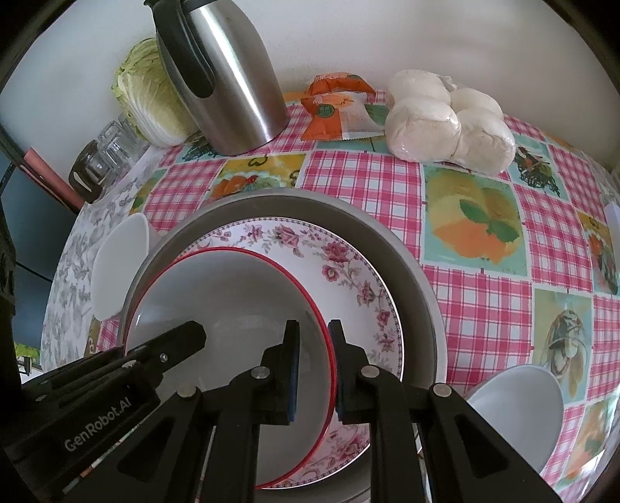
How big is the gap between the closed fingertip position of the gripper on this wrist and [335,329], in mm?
30

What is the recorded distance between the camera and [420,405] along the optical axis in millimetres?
63

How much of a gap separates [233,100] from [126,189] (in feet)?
0.984

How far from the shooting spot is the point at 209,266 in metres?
0.118

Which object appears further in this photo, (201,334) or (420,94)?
(420,94)

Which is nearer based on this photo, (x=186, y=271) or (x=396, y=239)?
(x=186, y=271)

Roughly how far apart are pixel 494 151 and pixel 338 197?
173 mm

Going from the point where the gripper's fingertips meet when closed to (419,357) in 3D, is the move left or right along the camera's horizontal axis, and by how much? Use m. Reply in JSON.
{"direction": "right", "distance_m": 0.059}

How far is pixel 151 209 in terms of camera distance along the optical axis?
0.939 ft

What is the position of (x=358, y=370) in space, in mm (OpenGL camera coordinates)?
(18, -38, -80)

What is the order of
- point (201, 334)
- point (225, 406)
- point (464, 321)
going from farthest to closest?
point (464, 321)
point (201, 334)
point (225, 406)

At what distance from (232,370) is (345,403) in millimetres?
98

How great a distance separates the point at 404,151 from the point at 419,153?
16 mm

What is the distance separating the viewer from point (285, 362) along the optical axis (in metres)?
0.084

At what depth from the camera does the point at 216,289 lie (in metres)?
0.130

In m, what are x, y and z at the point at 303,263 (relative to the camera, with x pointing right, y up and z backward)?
(-0.004, 0.002, -0.168)

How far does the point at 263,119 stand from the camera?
0.257 metres

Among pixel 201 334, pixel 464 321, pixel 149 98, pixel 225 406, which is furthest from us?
pixel 149 98

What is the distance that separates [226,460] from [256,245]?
0.485 feet

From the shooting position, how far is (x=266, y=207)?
0.549 feet

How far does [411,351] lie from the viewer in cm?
11.6

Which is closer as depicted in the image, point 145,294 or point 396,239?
point 145,294

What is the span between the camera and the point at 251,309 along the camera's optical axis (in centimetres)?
13.9

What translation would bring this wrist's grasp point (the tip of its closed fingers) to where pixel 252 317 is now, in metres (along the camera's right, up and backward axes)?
(-0.035, 0.005, -0.011)

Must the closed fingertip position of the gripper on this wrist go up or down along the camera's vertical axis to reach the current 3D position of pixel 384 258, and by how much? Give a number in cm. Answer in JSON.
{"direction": "up", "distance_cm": 4.1}

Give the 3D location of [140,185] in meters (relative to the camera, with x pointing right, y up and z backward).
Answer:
(-0.304, 0.146, -0.331)

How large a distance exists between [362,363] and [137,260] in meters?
0.284
